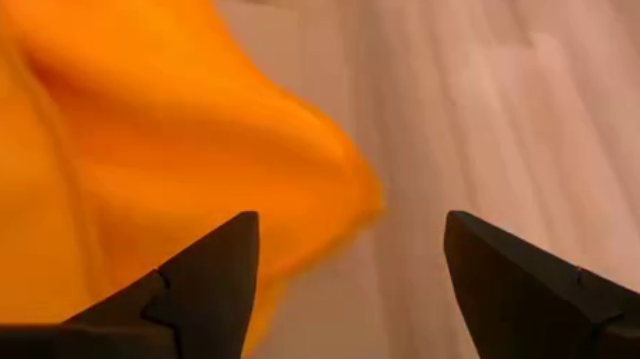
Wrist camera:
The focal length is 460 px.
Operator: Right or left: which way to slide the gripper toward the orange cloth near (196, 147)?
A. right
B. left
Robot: B. left
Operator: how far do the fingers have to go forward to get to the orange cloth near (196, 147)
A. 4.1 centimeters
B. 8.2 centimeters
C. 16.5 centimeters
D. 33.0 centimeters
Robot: A. 4.1 centimeters
